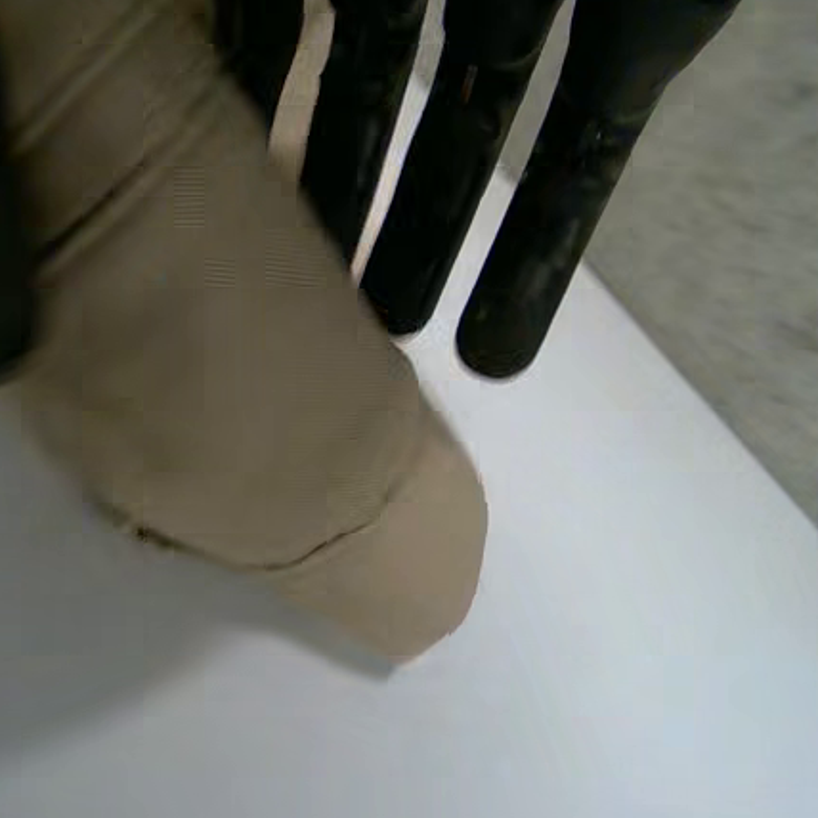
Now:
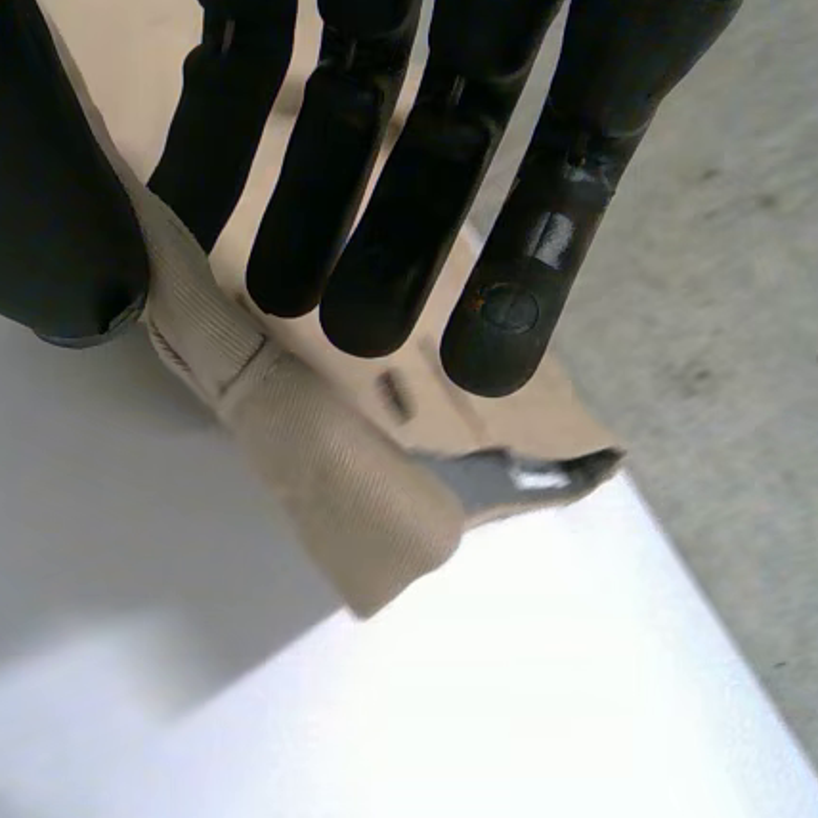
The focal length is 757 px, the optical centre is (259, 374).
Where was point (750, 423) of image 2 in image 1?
out of view
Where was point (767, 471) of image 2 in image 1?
out of view
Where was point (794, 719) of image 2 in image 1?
out of view
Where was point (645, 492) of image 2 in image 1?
[775, 470]
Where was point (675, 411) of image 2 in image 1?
[800, 373]
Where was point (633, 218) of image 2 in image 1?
[717, 158]
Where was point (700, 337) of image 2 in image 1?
out of view
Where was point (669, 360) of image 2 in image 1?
[784, 314]
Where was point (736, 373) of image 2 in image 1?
out of view
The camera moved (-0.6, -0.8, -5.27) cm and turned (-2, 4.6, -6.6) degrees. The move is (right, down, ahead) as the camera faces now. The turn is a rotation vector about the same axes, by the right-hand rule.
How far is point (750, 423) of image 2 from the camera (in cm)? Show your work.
Same point in image 1: out of view, so can't triangulate
Estimated depth ≈ 49.4 cm
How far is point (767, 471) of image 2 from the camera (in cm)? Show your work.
Same point in image 1: out of view, so can't triangulate
Estimated depth ≈ 48.9 cm
